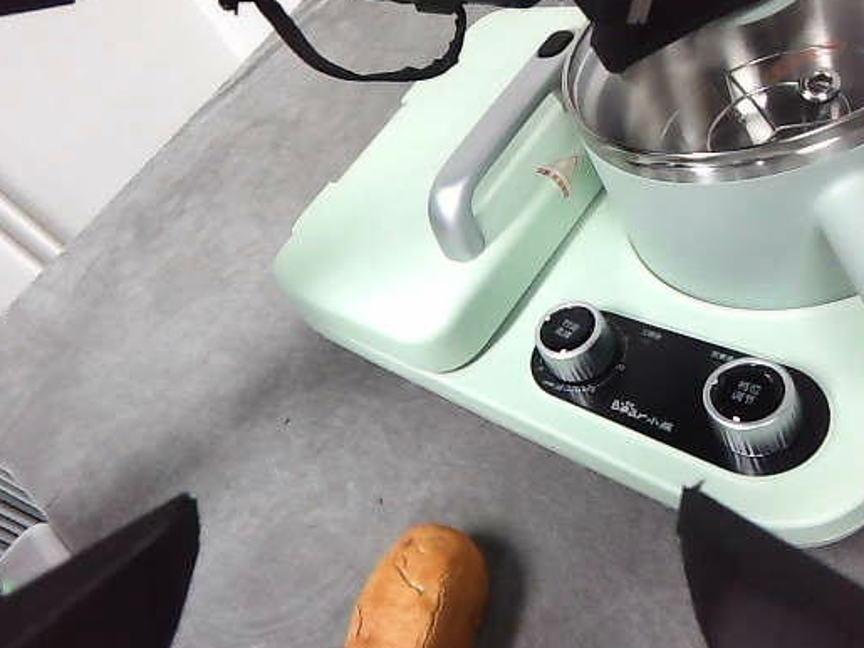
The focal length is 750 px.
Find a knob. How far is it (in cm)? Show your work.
Position in the image: (750, 395)
Edge pixels: (737, 359), (769, 453)
Span in pixels = sqrt((769 - 737)**2 + (453 - 359)**2) = 99 px
Physical span ~ 3.7 cm
Depth = focal length * physical span / span in pixels = 750 * 3.7 / 99 = 28.0 cm
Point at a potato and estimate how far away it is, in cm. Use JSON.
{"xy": [411, 638], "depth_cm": 32.1}
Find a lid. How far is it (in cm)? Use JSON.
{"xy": [780, 86], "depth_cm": 33.0}
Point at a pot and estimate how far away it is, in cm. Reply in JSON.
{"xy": [777, 156], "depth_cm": 25.9}
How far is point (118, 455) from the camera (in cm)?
56.9
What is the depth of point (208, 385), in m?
0.570
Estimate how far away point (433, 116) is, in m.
0.477
